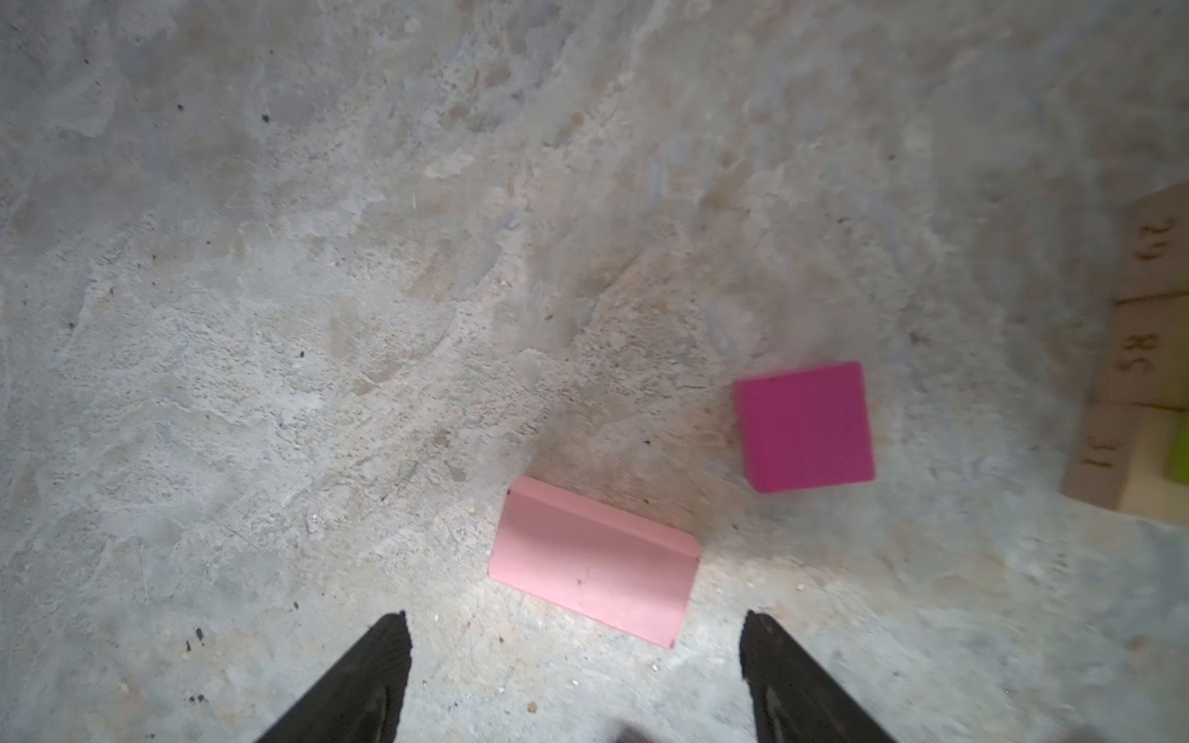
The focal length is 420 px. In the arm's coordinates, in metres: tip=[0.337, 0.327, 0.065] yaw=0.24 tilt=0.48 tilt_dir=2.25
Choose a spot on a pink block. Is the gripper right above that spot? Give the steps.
Pink block: pixel (594, 560)
Going straight down, the gripper lands at: (592, 575)
Error right in the picture ~ 0.001 m
Error up in the picture ~ 0.004 m
Picture right, in the arm's axes = (cos(yaw), sin(yaw)) = (cos(0.24), sin(0.24)) = (0.971, 0.238)
Picture up, in the arm's axes = (-sin(yaw), cos(yaw)) = (-0.238, 0.971)
Move = error right * picture right + error up * picture up = 0.001 * (0.971, 0.238) + 0.004 * (-0.238, 0.971) = (0.000, 0.004) m
Goal = tip + move = (0.337, 0.327) + (0.000, 0.004) = (0.337, 0.331) m
Distance to move = sqrt(0.000**2 + 0.004**2) = 0.004 m
Lined up (within 0.02 m)? 0.004 < 0.02, so yes
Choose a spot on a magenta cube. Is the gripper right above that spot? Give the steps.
Magenta cube: pixel (803, 425)
Going straight down, the gripper lands at: (592, 575)
Error right in the picture ~ 0.058 m
Error up in the picture ~ 0.043 m
Picture right, in the arm's axes = (cos(yaw), sin(yaw)) = (cos(0.24), sin(0.24)) = (0.971, 0.238)
Picture up, in the arm's axes = (-sin(yaw), cos(yaw)) = (-0.238, 0.971)
Move = error right * picture right + error up * picture up = 0.058 * (0.971, 0.238) + 0.043 * (-0.238, 0.971) = (0.046, 0.056) m
Goal = tip + move = (0.337, 0.327) + (0.046, 0.056) = (0.383, 0.383) m
Distance to move = sqrt(0.046**2 + 0.056**2) = 0.072 m
Lined up (within 0.02 m)? 0.072 >= 0.02, so no
